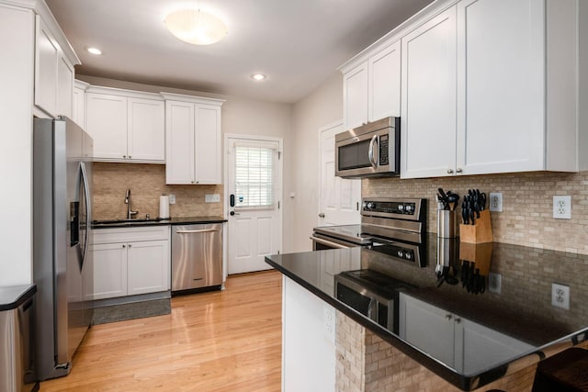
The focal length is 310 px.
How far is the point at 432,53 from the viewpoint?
197 cm

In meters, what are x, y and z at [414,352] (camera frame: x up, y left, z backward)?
(-0.31, -0.24, -0.60)

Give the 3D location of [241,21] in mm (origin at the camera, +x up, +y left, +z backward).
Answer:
(1430, 433, -2506)

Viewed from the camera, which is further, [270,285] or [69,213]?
[270,285]

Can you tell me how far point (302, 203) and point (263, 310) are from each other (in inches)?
69.8

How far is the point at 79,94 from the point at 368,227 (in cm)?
342

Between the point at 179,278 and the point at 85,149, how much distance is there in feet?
5.92

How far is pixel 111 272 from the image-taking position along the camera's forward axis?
10.8 ft

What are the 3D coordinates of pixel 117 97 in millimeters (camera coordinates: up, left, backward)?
(1158, 2084, -3605)

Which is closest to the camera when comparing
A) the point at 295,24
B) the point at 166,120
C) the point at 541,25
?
the point at 541,25

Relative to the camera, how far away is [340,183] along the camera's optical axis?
11.7 ft

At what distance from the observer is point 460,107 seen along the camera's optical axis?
179 centimetres

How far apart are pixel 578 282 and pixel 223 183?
394 cm

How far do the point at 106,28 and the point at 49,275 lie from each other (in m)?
2.07

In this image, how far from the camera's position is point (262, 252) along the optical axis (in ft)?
15.5

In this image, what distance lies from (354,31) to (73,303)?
3.10m

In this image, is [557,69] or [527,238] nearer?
[557,69]

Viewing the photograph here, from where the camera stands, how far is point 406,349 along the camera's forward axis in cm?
62

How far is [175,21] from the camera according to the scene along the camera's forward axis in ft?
7.20

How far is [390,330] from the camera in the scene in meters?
0.67

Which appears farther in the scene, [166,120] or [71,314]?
[166,120]

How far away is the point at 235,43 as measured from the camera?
9.45 feet

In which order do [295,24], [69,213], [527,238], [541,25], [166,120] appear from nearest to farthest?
[541,25], [527,238], [69,213], [295,24], [166,120]
